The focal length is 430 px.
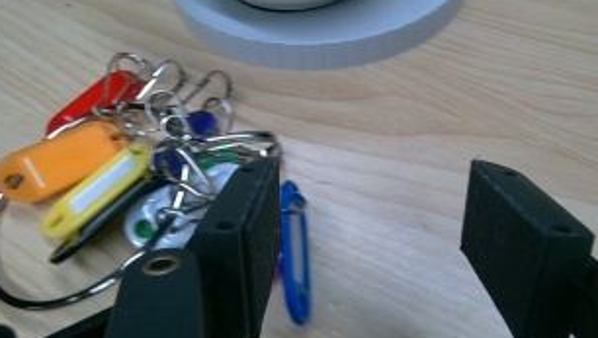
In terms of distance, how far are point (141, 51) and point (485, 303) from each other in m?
0.197

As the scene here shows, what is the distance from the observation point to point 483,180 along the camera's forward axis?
0.090 m

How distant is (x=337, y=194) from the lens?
163mm

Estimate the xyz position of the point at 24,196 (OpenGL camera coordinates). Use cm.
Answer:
(-10.1, -1.0, -16.7)

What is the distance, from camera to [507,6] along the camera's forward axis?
0.217 metres

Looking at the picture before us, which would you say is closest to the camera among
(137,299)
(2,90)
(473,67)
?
(137,299)

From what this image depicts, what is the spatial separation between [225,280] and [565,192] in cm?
13.8

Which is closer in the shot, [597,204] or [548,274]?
[548,274]

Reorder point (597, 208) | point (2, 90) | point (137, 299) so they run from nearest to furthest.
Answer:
point (137, 299), point (597, 208), point (2, 90)

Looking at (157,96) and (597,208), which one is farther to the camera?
(157,96)

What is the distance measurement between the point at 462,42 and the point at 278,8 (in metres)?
0.091

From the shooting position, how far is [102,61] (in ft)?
0.733

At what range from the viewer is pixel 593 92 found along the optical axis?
0.178 meters

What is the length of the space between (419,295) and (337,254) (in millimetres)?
31

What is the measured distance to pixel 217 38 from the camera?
21.2 centimetres

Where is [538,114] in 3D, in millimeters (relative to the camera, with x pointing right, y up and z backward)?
(103, 24, -174)

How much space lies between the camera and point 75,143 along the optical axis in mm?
173

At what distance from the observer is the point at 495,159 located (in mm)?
164

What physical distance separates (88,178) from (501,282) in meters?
0.142

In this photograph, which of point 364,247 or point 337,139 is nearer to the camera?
point 364,247

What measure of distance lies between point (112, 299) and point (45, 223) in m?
0.038

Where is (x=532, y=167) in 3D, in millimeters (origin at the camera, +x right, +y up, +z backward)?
(93, 1, -160)

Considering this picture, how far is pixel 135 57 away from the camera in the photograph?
0.220 meters
